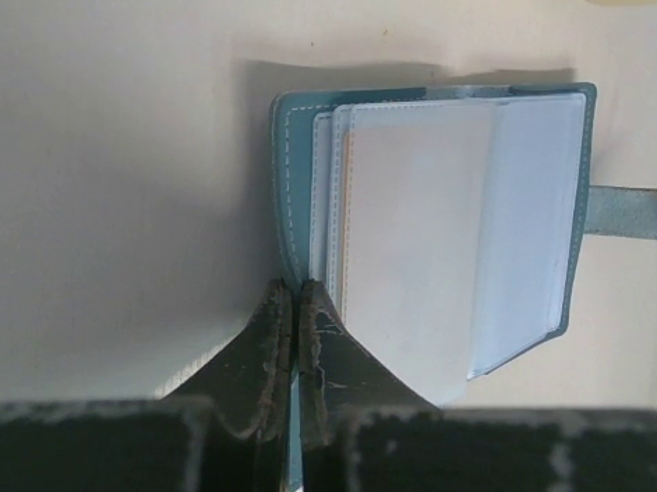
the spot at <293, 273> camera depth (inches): 6
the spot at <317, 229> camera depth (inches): 6
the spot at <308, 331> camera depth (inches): 4
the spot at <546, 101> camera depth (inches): 8
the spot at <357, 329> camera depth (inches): 7
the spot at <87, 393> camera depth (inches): 5
